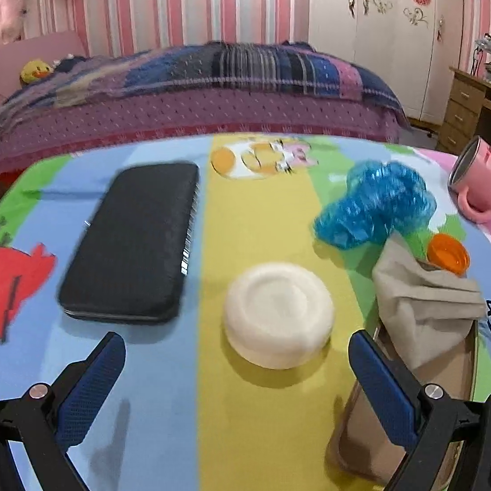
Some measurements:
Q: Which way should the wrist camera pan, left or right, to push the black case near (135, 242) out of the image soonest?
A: right
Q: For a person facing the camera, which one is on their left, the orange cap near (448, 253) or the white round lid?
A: the orange cap
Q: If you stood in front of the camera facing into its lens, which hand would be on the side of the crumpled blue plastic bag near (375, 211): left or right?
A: left
